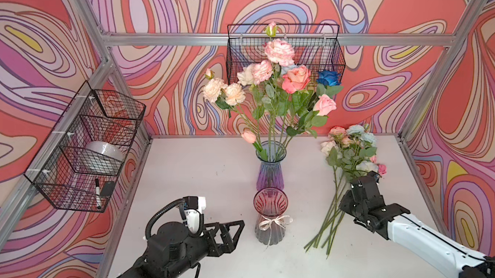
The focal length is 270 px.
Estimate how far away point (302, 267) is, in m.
0.87
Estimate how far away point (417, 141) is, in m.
1.20
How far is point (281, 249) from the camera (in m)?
0.90
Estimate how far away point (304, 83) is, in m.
0.74
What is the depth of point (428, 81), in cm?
107.4
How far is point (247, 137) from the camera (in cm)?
81.7
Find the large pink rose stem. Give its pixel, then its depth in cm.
(294, 83), 73.5 cm
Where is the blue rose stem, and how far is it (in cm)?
(328, 83), 79.4 cm
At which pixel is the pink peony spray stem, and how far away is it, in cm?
(277, 52), 66.0 cm
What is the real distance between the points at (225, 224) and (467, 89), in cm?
88.8
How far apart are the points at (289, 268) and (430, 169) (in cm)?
71.8
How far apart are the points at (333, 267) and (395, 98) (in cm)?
75.3
